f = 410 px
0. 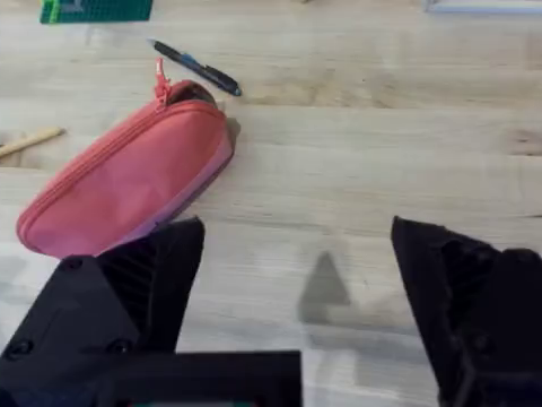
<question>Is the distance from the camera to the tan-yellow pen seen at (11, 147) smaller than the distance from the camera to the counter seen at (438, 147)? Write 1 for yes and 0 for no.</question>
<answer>0</answer>
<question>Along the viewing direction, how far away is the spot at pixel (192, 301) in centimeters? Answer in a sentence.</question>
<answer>It's 43.6 cm away.</answer>
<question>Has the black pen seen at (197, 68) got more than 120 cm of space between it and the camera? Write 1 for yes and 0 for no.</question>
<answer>0</answer>
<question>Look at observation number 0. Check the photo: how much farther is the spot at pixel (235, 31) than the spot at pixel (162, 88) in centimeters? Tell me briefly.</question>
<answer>By about 9.4 cm.</answer>
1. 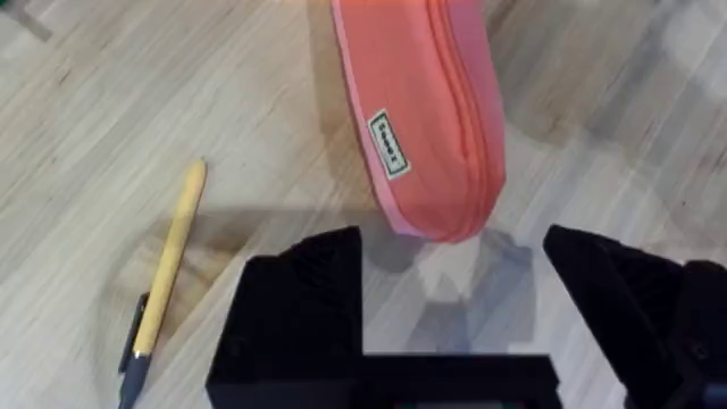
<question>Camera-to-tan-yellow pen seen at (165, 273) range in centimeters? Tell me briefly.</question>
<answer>Looks like 23.8 cm.</answer>
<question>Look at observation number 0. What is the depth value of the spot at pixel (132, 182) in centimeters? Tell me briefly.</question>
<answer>Depth: 39.6 cm.</answer>
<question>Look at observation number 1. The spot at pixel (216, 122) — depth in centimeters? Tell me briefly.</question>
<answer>26.1 cm, roughly.</answer>
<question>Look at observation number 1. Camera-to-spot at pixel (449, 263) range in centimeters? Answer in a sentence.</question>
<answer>The depth is 27.4 cm.</answer>
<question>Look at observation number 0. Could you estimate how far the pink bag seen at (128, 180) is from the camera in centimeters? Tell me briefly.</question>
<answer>Approximately 39.5 cm.</answer>
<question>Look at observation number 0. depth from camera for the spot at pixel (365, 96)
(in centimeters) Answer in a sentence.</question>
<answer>It's about 43.5 cm away.</answer>
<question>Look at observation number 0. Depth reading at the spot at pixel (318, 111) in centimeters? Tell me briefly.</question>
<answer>44.5 cm.</answer>
